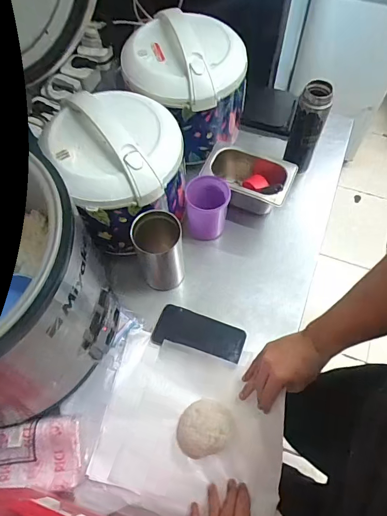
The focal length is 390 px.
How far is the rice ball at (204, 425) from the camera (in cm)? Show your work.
Opposite edges: (204, 399), (204, 457)
Physical span ≈ 9.6 cm
Apparent span = 457 − 399 = 58 px
Distance from the camera = focal length × physical span ÷ apparent span = 390 × 9.6 ÷ 58 = 64.6 cm
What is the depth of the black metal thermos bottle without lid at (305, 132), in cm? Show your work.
Opposite edges: (323, 80), (290, 163)
Physical span ≈ 18.9 cm
Apparent span = √((323 − 290)² + (163 − 80)²) = 89 px
Distance from the camera = focal length × physical span ÷ apparent span = 390 × 18.9 ÷ 89 = 82.8 cm
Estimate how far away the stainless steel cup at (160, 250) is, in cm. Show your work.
Opposite edges: (155, 209), (159, 291)
Physical span ≈ 15.2 cm
Apparent span = √((159 − 155)² + (291 − 209)²) = 82 px
Distance from the camera = focal length × physical span ÷ apparent span = 390 × 15.2 ÷ 82 = 72.3 cm
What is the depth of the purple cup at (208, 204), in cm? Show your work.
Opposite edges: (208, 175), (208, 240)
Physical span ≈ 13.4 cm
Apparent span = 240 − 175 = 65 px
Distance from the camera = focal length × physical span ÷ apparent span = 390 × 13.4 ÷ 65 = 80.4 cm
